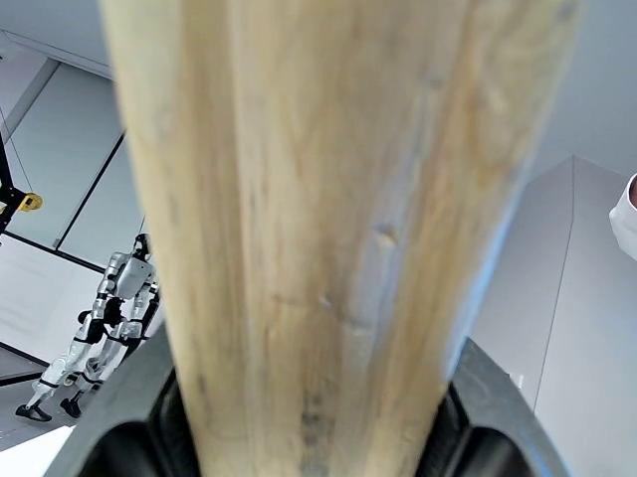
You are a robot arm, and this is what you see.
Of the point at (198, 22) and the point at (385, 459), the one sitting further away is the point at (385, 459).
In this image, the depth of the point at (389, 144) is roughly 3.9 centimetres.
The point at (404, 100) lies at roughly 3.8 centimetres from the camera.
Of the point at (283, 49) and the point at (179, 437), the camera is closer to the point at (283, 49).
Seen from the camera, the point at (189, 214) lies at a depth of 4.3 centimetres.
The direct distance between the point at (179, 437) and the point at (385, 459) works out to 4.1 centimetres.
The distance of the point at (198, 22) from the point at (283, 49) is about 1.0 centimetres.
